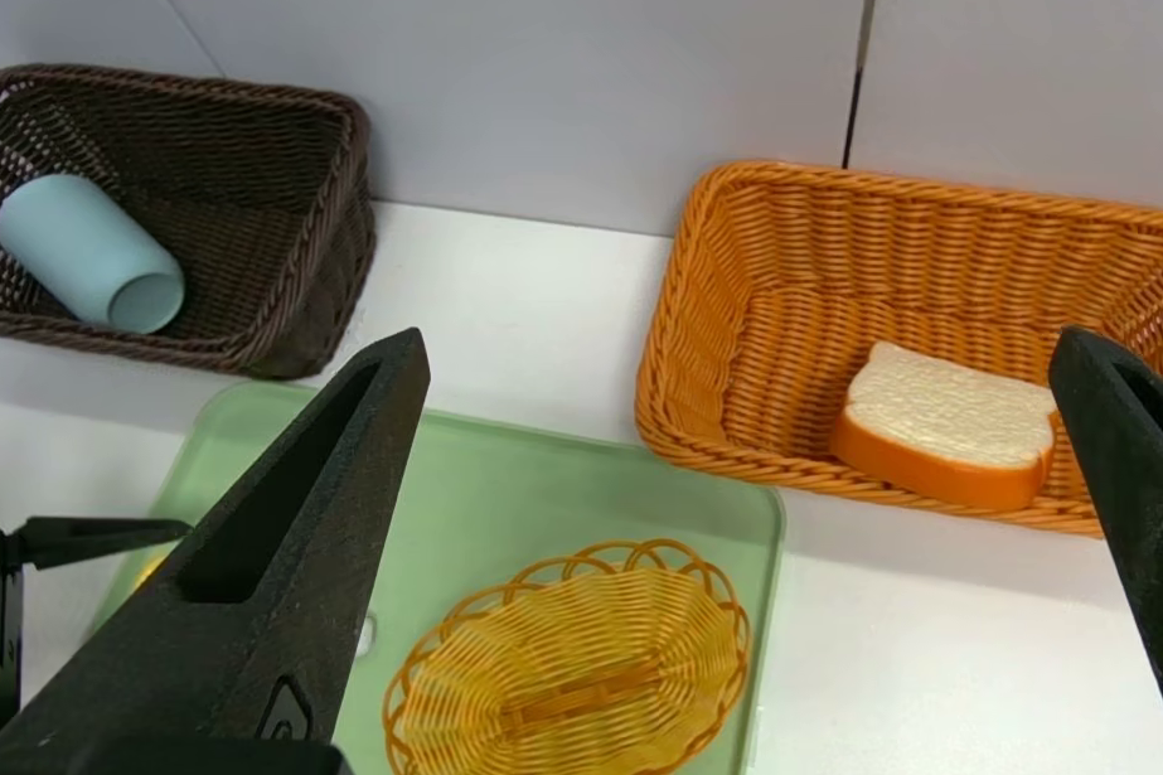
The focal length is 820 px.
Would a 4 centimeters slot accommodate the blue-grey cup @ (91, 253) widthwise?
no

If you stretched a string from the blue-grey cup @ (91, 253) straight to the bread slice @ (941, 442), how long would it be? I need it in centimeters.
~52.0 centimeters

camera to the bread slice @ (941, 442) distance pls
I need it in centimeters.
~38.0 centimeters

